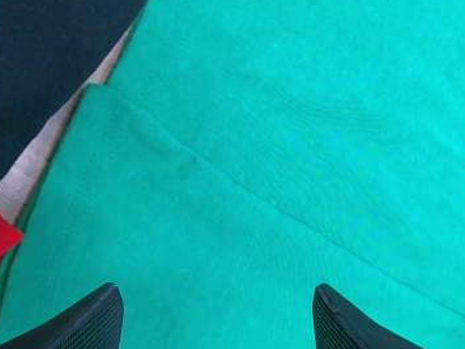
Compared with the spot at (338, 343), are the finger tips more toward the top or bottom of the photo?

top

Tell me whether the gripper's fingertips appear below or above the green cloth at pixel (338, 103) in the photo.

below

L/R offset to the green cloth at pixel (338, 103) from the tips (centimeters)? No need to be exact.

right: 6 cm

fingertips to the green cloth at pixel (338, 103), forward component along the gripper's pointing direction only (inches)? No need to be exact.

5 in

